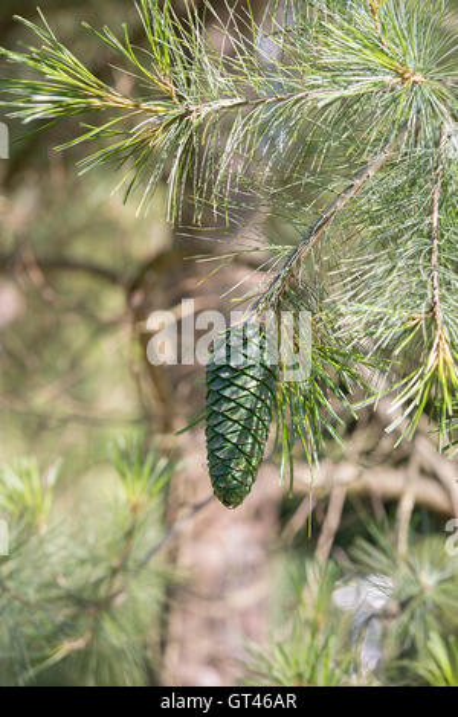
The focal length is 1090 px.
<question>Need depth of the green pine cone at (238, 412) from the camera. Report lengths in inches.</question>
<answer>That's 26.8 in.</answer>
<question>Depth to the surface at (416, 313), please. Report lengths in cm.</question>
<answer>About 68.1 cm from the camera.</answer>
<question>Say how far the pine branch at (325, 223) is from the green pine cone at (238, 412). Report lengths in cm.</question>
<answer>It's about 14.0 cm.</answer>
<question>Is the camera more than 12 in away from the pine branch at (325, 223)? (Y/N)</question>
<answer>Y</answer>
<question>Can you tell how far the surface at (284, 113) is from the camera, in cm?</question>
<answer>Maybe 74.8 cm.</answer>
